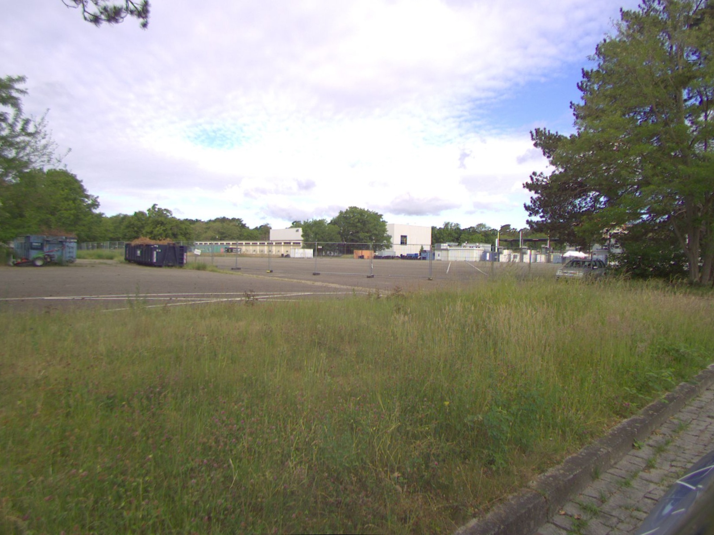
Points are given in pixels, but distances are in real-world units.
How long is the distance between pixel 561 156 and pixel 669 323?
2216 centimetres

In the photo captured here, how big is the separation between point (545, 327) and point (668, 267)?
70.5 feet

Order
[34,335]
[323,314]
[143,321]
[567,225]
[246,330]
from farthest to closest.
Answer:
[567,225], [323,314], [246,330], [143,321], [34,335]

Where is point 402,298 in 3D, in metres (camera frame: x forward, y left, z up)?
(9.61, -0.96, -0.64)

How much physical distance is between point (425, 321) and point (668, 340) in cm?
343

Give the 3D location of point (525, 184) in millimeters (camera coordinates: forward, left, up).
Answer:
(31088, -11565, 5497)

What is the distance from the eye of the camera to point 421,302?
8159 millimetres

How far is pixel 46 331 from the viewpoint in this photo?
16.9 feet

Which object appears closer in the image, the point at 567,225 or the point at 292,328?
the point at 292,328

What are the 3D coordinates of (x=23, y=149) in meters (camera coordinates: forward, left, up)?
(24.46, 19.18, 6.52)

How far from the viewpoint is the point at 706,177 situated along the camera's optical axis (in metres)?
20.0

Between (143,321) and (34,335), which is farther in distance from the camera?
(143,321)

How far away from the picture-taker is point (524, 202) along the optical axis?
3274 centimetres

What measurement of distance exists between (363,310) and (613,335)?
3832mm

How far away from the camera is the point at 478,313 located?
21.5ft

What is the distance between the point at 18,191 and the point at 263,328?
72.1 feet

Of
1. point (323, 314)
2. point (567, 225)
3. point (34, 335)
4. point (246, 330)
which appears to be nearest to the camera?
point (34, 335)

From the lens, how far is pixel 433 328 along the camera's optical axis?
6.61 m

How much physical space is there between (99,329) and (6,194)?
79.3 ft

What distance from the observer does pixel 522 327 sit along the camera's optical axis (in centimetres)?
570

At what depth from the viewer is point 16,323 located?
550 cm

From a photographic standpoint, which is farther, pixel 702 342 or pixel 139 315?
pixel 702 342

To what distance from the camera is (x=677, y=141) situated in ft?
70.5
